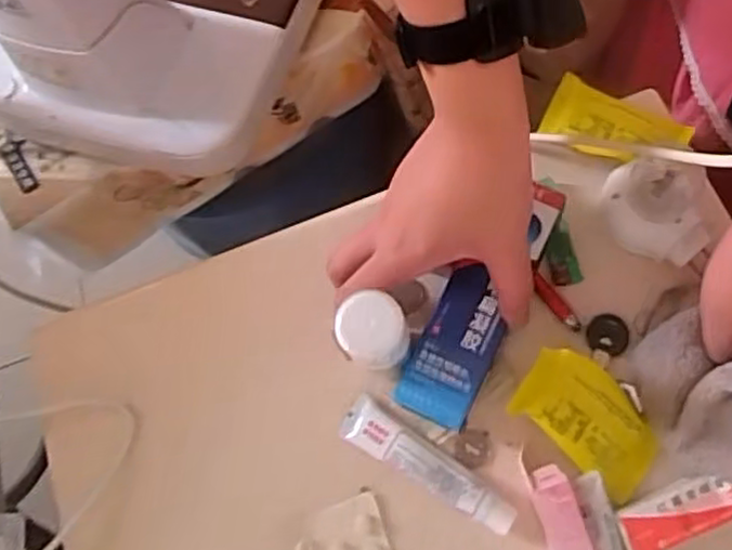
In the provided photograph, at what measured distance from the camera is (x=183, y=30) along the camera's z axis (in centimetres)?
62.2

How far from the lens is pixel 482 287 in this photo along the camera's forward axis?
46.5 cm

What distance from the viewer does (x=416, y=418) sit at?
47.8 centimetres

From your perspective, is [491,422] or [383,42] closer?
[491,422]

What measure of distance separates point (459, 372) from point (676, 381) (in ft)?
0.423

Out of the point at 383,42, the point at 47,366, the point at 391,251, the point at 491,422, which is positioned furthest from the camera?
the point at 383,42

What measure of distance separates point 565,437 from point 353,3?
443mm

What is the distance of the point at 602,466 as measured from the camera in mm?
443

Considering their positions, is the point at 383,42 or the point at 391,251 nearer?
the point at 391,251

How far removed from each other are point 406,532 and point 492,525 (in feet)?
0.173

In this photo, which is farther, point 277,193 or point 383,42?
point 277,193

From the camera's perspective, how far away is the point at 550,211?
18.40 inches

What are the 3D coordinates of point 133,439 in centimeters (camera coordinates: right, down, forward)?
(-13.4, 9.5, 51.7)

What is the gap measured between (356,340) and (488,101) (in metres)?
0.135

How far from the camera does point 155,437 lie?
20.45 inches

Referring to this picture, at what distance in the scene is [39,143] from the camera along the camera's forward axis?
676 millimetres

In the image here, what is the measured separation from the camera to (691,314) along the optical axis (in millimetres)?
437

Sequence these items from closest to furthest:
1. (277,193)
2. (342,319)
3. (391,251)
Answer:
(342,319), (391,251), (277,193)

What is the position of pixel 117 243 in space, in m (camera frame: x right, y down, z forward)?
(-0.217, -0.035, 0.745)

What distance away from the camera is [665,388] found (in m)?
0.426

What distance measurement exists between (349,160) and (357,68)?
0.178 m

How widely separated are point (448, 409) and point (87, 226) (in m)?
0.388

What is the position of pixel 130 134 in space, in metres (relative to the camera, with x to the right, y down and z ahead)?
(-0.176, -0.112, 0.616)
